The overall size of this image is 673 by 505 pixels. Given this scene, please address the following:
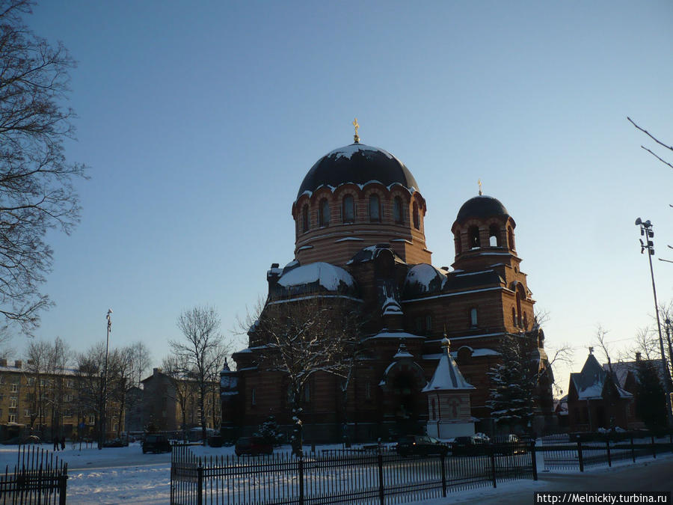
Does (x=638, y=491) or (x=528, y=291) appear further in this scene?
(x=528, y=291)

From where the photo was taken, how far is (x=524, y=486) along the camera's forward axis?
57.2ft

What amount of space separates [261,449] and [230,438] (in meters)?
11.1

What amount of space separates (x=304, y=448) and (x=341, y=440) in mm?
3059

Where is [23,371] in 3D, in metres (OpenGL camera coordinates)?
(-38.76, -14.73, -75.12)

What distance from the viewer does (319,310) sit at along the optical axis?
1425 inches

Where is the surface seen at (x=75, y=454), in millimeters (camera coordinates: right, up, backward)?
(-16616, -12836, -38562)

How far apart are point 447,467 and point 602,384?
3865 centimetres

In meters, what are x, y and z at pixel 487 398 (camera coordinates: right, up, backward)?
(9.58, -9.23, -38.38)

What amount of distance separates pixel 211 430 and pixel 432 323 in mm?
29348

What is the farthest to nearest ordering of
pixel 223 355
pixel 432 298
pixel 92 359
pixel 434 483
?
pixel 92 359 > pixel 223 355 > pixel 432 298 > pixel 434 483

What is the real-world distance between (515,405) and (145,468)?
73.9 feet

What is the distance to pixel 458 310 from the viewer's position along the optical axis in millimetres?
42000

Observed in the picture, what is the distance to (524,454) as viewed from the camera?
20016mm

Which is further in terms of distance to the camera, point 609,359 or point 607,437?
point 609,359

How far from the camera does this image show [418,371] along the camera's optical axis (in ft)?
125

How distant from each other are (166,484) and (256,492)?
3637 mm

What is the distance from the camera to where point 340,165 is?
156 feet

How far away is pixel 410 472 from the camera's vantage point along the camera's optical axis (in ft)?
53.7

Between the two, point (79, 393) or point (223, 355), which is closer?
point (223, 355)

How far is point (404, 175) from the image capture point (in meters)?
48.2

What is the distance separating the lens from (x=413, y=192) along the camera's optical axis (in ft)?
158

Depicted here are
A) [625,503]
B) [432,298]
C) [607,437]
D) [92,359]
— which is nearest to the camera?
[625,503]
